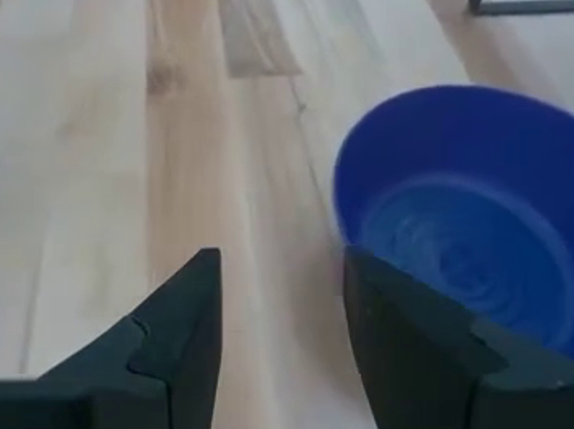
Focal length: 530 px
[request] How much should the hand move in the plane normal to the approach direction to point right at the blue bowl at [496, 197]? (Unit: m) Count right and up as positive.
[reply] [0.102, -0.033]
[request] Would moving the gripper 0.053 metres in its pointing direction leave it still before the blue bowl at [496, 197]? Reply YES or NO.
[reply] YES
